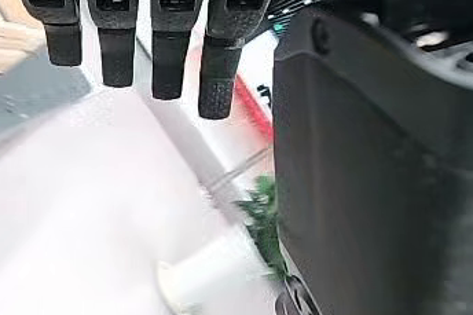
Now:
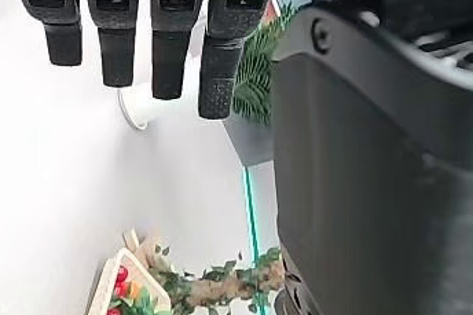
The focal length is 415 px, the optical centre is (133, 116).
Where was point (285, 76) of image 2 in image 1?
on the gripper
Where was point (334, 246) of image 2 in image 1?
on the gripper
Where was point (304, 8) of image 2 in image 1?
on the gripper
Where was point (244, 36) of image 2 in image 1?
on the gripper
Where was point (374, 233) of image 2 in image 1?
on the gripper
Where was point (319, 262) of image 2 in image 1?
on the gripper
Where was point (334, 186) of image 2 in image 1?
on the gripper
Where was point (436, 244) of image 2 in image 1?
on the gripper
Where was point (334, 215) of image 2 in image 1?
on the gripper
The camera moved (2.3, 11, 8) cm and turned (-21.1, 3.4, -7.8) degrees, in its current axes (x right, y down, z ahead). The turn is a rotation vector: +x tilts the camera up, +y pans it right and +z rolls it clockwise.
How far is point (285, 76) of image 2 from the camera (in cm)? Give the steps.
Same point in image 1: it moves with the camera, so can't triangulate
Estimated depth: about 7.3 cm
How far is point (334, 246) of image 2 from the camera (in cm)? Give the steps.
Same point in image 1: it moves with the camera, so can't triangulate
Estimated depth: about 6.6 cm
